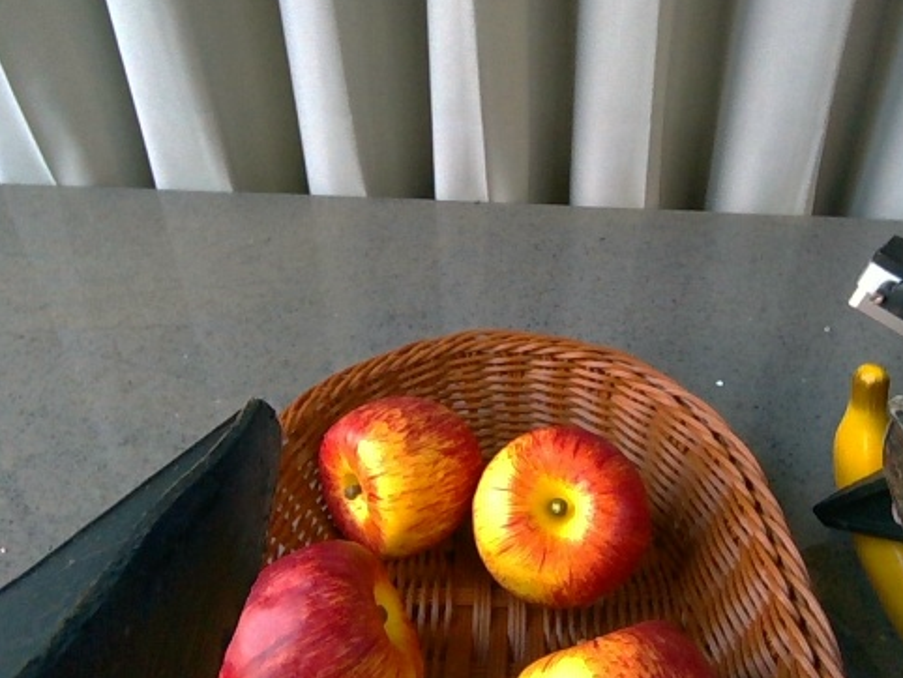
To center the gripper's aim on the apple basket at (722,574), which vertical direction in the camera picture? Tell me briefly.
I'd say down.
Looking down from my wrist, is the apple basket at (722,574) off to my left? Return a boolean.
False
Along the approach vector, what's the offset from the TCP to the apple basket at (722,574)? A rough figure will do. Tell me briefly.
125 mm forward.
